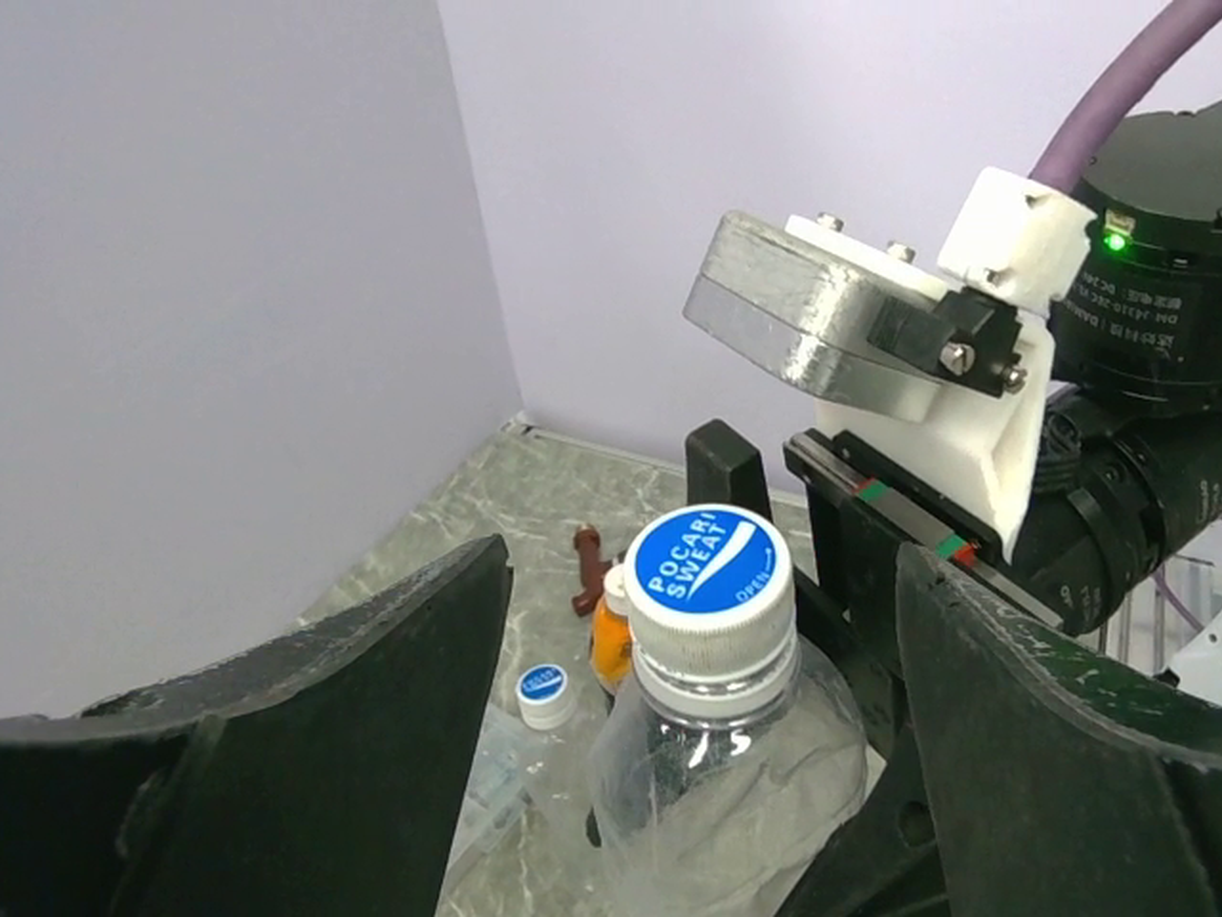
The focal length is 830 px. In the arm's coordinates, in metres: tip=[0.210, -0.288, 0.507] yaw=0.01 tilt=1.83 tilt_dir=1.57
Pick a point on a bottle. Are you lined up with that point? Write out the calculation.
Bottle: at (728, 755)
Where the gripper would land, going straight down: (701, 560)
Gap right in the image ≈ 0.004 m
Gap up in the image ≈ -0.017 m
Image right, in the arm's axes = (cos(yaw), sin(yaw)) = (cos(0.01), sin(0.01)) = (1.000, 0.010)
Image up, in the arm's axes = (-sin(yaw), cos(yaw)) = (-0.010, 1.000)
Move = gap right × image right + gap up × image up = 0.004 × (1.000, 0.010) + (-0.017) × (-0.010, 1.000) = (0.004, -0.017) m
Target = tip + move = (0.210, -0.288) + (0.004, -0.017) = (0.214, -0.305) m
Length of the move = √(0.004² + (-0.017)²) = 0.017 m
Lined up (within 0.02 m)? 0.017 < 0.02, so yes
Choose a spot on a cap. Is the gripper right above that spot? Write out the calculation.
Cap: at (548, 702)
Where the gripper would land, going straight down: (701, 560)
Gap right in the image ≈ -0.107 m
Gap up in the image ≈ 0.183 m (as if seen from straight overhead; perspective puts the point's pixel below the landing spot)
Image right, in the arm's axes = (cos(yaw), sin(yaw)) = (cos(0.01), sin(0.01)) = (1.000, 0.010)
Image up, in the arm's axes = (-sin(yaw), cos(yaw)) = (-0.010, 1.000)
Move = gap right × image right + gap up × image up = -0.107 × (1.000, 0.010) + 0.183 × (-0.010, 1.000) = (-0.109, 0.182) m
Target = tip + move = (0.210, -0.288) + (-0.109, 0.182) = (0.101, -0.106) m
Length of the move = √((-0.109)² + 0.182²) = 0.212 m
Lined up (within 0.02 m)? 0.212 ≥ 0.02, so no
